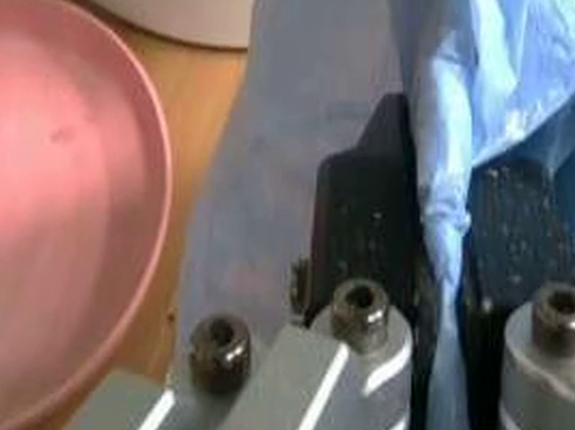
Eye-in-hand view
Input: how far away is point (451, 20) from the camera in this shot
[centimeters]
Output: It's roughly 10 cm from the lens.
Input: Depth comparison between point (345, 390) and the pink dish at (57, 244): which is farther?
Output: The pink dish at (57, 244), it's more distant.
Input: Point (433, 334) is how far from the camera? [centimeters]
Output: Roughly 10 cm.
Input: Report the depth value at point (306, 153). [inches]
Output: 6 in from the camera.
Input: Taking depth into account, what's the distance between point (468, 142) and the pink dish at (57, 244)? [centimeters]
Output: approx 34 cm
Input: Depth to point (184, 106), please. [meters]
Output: Its depth is about 0.45 m.
